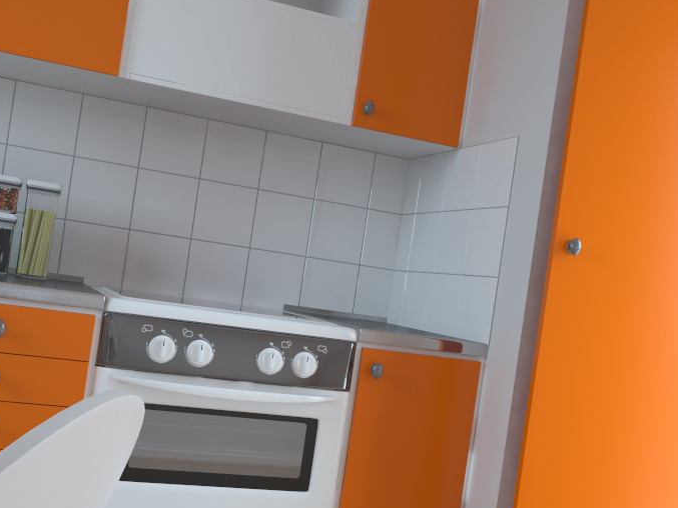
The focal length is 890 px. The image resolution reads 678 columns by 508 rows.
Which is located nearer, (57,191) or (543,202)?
(543,202)

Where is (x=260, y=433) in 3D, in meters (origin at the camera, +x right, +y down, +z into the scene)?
(-0.19, 0.43, 2.11)

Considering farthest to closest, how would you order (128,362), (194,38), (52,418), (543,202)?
(194,38), (543,202), (128,362), (52,418)

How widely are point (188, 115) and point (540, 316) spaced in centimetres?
125

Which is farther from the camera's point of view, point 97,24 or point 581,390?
point 97,24

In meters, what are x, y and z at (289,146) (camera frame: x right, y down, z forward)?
(-0.16, -0.34, 2.82)

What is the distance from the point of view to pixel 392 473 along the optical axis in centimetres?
222

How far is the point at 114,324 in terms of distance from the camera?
1.98 m

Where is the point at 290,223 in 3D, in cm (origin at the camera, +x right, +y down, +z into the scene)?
(-15, -10, 282)

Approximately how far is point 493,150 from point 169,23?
927 mm

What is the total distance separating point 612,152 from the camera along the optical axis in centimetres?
212

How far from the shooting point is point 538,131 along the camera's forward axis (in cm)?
225

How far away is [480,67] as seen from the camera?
2599 millimetres

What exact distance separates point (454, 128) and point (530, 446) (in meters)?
0.99

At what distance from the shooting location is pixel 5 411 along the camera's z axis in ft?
6.24

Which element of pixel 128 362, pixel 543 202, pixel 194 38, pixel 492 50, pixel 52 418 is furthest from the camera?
pixel 492 50

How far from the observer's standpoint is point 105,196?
262cm

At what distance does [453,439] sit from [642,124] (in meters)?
0.91

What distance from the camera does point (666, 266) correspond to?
2.16 m

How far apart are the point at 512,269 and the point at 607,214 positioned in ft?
0.91

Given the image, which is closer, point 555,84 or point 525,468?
point 525,468

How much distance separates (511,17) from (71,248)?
4.63ft

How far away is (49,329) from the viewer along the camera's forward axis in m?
1.93
